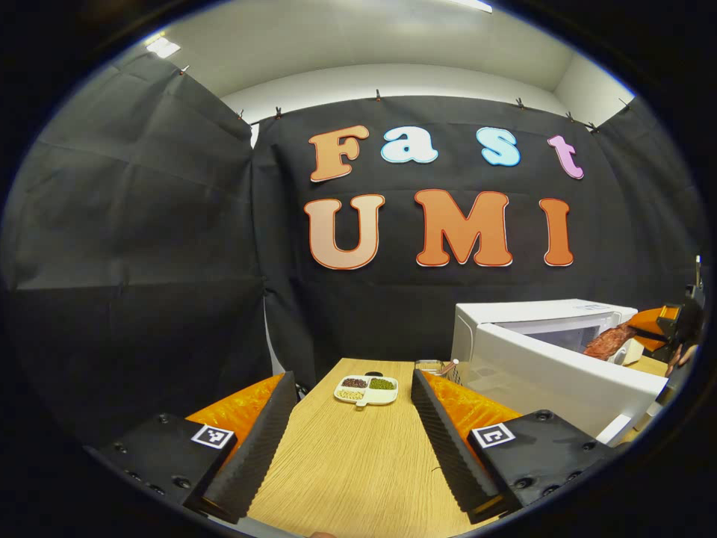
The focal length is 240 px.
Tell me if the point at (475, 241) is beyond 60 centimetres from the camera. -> yes
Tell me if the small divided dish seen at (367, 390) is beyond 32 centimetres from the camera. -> yes
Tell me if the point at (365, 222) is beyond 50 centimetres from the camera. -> yes
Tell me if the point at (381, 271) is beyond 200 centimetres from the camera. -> no
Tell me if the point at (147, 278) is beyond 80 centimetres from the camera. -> no
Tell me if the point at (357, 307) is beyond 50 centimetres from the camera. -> yes
